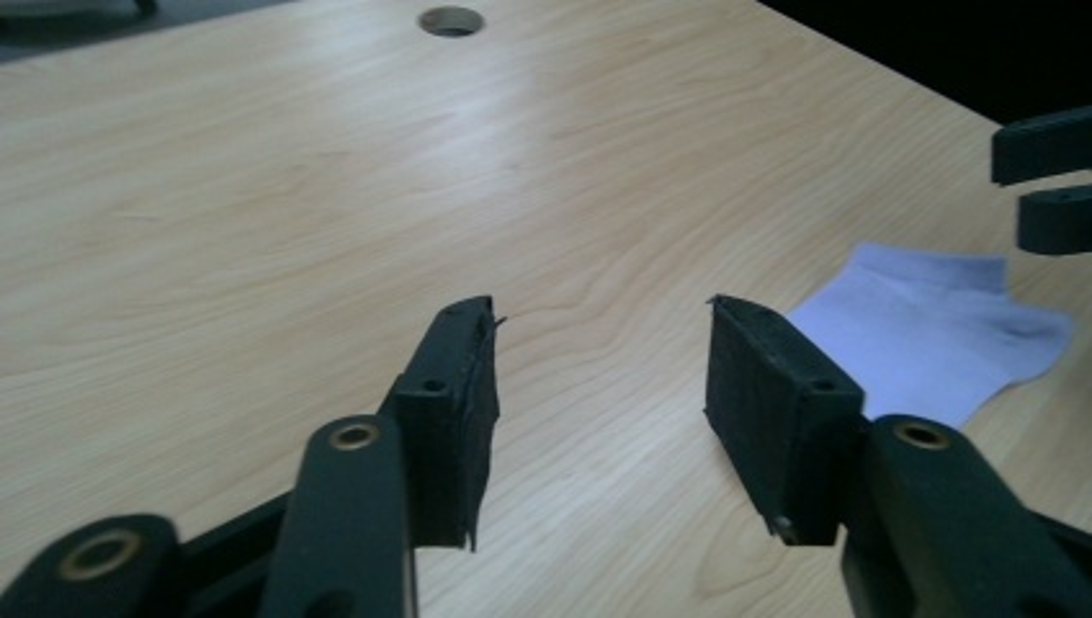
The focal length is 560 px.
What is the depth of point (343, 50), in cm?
37.8
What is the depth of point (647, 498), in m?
0.206
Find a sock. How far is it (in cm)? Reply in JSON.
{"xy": [915, 320], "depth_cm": 26.4}
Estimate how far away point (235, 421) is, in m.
0.212
